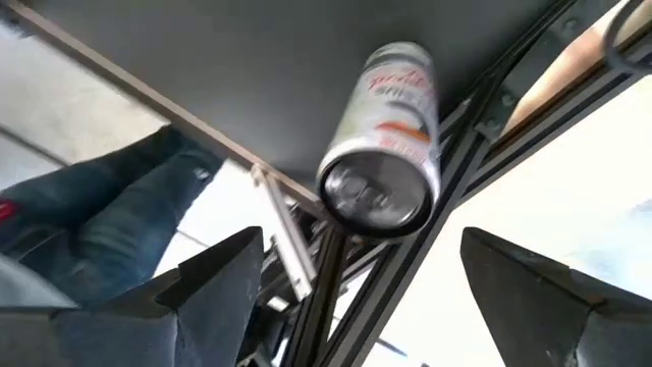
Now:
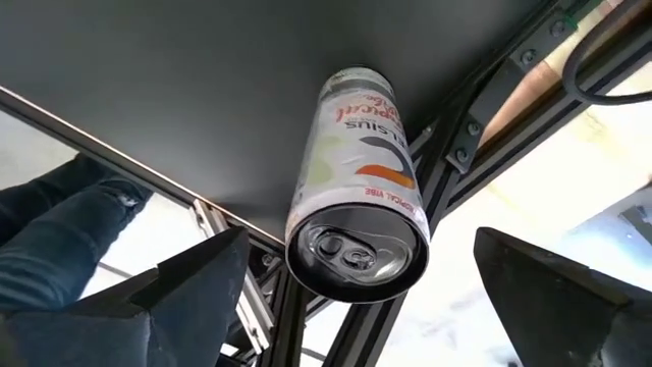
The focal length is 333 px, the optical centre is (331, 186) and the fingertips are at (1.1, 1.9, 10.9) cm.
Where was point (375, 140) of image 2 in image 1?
[399, 103]
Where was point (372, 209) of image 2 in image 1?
[386, 158]
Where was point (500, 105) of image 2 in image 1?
[539, 75]
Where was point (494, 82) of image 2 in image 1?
[532, 52]
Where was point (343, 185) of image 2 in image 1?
[363, 135]
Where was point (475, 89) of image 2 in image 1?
[513, 60]
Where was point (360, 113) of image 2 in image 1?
[390, 82]
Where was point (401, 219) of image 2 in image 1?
[411, 168]
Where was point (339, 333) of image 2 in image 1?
[364, 284]
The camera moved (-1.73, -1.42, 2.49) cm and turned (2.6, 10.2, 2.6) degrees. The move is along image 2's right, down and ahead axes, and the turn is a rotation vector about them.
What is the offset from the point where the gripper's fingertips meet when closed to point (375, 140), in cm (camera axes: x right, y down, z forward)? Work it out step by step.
Same point in image 1: (399, 103)
Lens distortion: small
Without the rotation = (399, 103) rotated by (-2.6, -10.2, -2.6) degrees = (335, 119)
Parallax in x = 335 - 375 = -40 px
Pixels from centre = 335 - 331 = 4 px
Depth = (focal length * move right - pixels from centre * move ahead) / parallax = (333 * (-1.73) - 4 * 2.49) / (-40) = (-576.09 - 9.96) / (-40) = -586.05 / (-40) = 14.7 cm
Right of the camera = (x - centre x) * depth / focal length = (375 - 331) * 14.7 / 333 = 1.9 cm
Down from the camera = (y - centre y) * depth / focal length = (140 - 186) * 14.7 / 333 = -2.0 cm
Offset = (right, down, depth) - fingertips = (1.9, -2.0, 14.7) - (1.1, 1.9, 10.9) = (0.8, -3.9, 3.8) cm
Is that point where the fingertips would close? no
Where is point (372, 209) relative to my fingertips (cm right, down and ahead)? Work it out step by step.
Same point in image 1: (386, 158)
Lens distortion: small
Without the rotation = (386, 158) rotated by (-2.6, -10.2, -2.6) degrees = (325, 172)
Parallax in x = 325 - 372 = -47 px
Pixels from centre = 325 - 331 = -6 px
Depth = (focal length * move right - pixels from centre * move ahead) / parallax = (333 * (-1.73) - (-6) * 2.49) / (-47) = (-576.09 - (-14.94)) / (-47) = -561.15 / (-47) = 11.9 cm
Right of the camera = (x - centre x) * depth / focal length = (372 - 331) * 11.9 / 333 = 1.5 cm
Down from the camera = (y - centre y) * depth / focal length = (209 - 186) * 11.9 / 333 = 0.8 cm
Offset = (right, down, depth) - fingertips = (1.5, 0.8, 11.9) - (1.1, 1.9, 10.9) = (0.4, -1.1, 1.0) cm
Is that point where the fingertips would close? maybe
